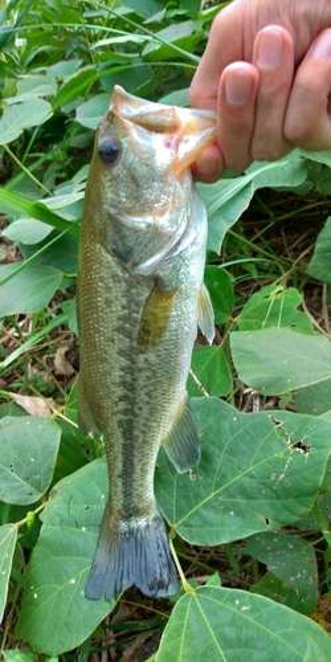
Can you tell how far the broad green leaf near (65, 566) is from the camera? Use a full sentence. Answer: From where the picture was taken, the broad green leaf near (65, 566) is about 18.2 inches away.
